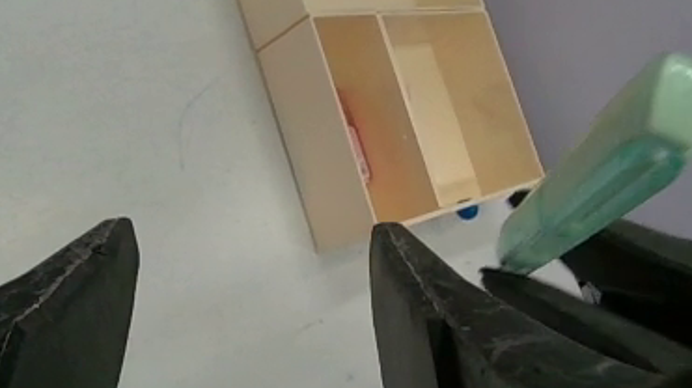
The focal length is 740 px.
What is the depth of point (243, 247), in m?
0.526
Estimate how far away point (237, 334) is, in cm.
50.3
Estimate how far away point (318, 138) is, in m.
0.544
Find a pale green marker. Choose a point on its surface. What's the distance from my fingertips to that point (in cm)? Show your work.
Where the fingertips would meet: at (250, 236), depth ≈ 14.9 cm
Pale green marker: at (657, 120), depth ≈ 12.6 cm
Forward = object depth − fingertip depth = 12.6 − 14.9 = -2.3 cm
Right of the fingertips ≈ 7.1 cm
Down from the fingertips ≈ -2.3 cm
Distance = √(forward² + right² + down²) = √((-2.3)² + 7.1² + (-2.3)²) = 7.8 cm
